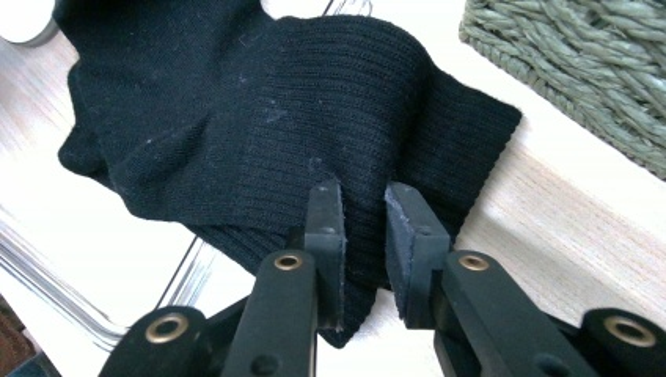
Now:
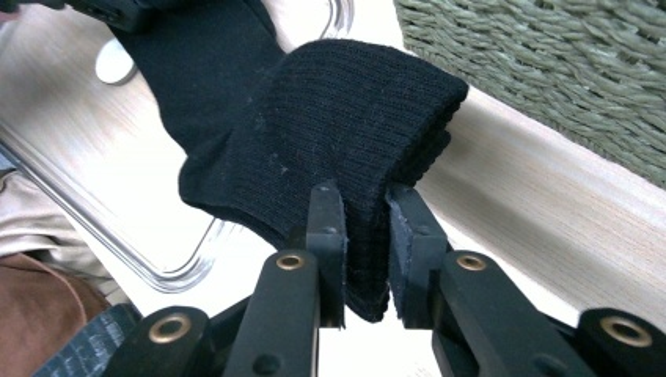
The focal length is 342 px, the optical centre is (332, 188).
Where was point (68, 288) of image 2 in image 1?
out of view
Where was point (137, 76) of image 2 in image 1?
[58, 35]
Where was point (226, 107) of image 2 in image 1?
[191, 103]
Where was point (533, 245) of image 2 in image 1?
hidden
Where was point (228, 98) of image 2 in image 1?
[193, 88]
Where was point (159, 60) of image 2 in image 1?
[90, 17]
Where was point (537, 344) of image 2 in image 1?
on the gripper
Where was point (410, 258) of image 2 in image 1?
on the gripper
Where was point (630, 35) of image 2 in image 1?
out of view
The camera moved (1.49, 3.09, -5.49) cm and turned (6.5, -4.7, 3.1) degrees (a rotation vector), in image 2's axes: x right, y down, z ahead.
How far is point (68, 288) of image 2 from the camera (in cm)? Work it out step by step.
Same point in image 1: out of view, so can't triangulate
Estimated depth: about 23.2 cm
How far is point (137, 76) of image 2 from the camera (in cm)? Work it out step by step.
Same point in image 1: (58, 35)
Lens distortion: small
With the camera's turn undone = (58, 35) rotated by (-6.5, 4.7, -3.1) degrees = (105, 99)
Parallax in x = 105 - 137 = -32 px
Pixels from centre = 105 - 332 = -227 px
Depth = (focal length * move right - pixels from centre * move ahead) / parallax = (342 * 1.49 - (-227) * (-5.49)) / (-32) = (509.58 - 1246.23) / (-32) = -736.65 / (-32) = 23.0 cm
